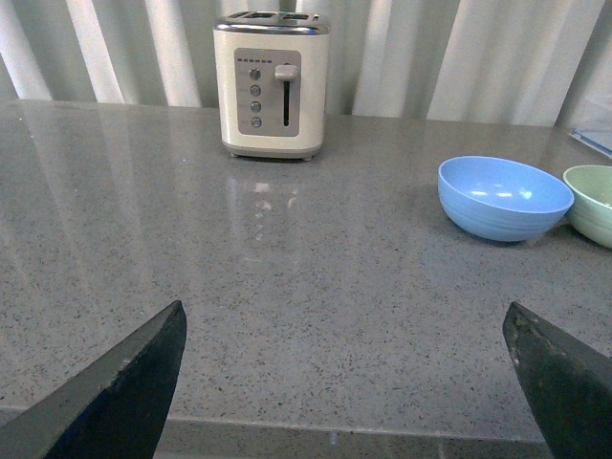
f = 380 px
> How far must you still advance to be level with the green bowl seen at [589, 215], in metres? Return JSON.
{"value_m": 0.267}
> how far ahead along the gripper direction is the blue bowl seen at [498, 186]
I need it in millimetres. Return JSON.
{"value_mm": 347}
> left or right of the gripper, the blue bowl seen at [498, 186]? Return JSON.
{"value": "right"}
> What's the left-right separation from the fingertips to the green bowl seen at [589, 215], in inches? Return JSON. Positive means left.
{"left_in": -11.1}
